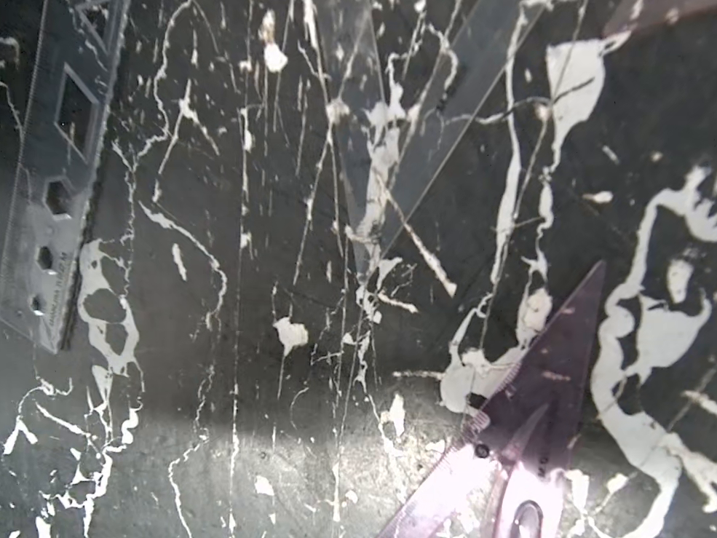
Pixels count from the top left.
the depth at pixel (49, 81)? Answer in centimeters. Reply in plain English. Roughly 17.7 centimeters from the viewpoint.
In this image, which is closer: pixel (241, 124) or pixel (6, 496)? Reply in plain English. Pretty sure it's pixel (241, 124).
Tell me if pixel (262, 329) is nearer to the camera than 40 centimeters. Reply YES or NO. YES.
Find the distance between pixel (268, 43) and the camera. Answer in centimeters. Reply in plain English. It's roughly 15.0 centimeters from the lens.
I want to know how far pixel (320, 267) is from the camera. Answer in centimeters. Reply in plain English. Looks like 14.9 centimeters.
What is the distance between the camera and pixel (283, 327)? Answer in centimeters. Reply in plain English. About 15.5 centimeters from the camera.
